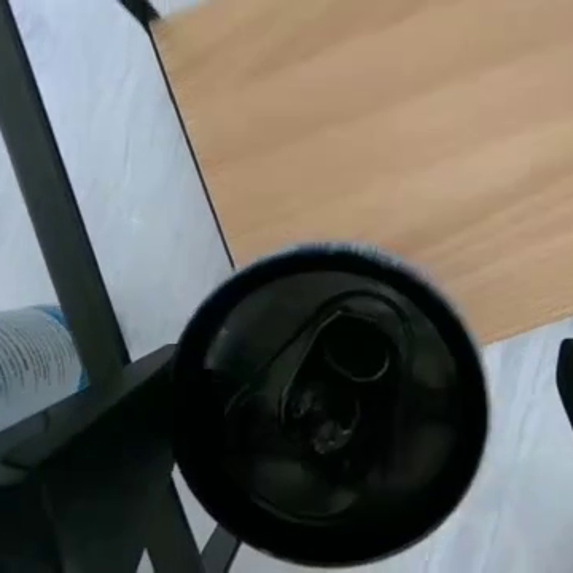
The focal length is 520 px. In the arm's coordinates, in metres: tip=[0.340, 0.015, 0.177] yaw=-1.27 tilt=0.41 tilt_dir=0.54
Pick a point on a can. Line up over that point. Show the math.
Can: pixel (327, 405)
Spot straight below the gripper: (374, 378)
Offset right in the image ≈ -0.007 m
Offset up in the image ≈ -0.001 m
Image right, in the arm's axes = (cos(yaw), sin(yaw)) = (cos(-1.27), sin(-1.27)) = (0.296, -0.955)
Image up, in the arm's axes = (-sin(yaw), cos(yaw)) = (0.955, 0.296)
Move = offset right * image right + offset up * image up = -0.007 * (0.296, -0.955) + (-0.001) * (0.955, 0.296) = (-0.003, 0.006) m
New position = tip + move = (0.340, 0.015) + (-0.003, 0.006) = (0.337, 0.021) m
Distance to move = sqrt((-0.003)^2 + 0.006^2) = 0.007 m
Lined up before moving (within 0.02 m)? 0.007 < 0.02, so yes
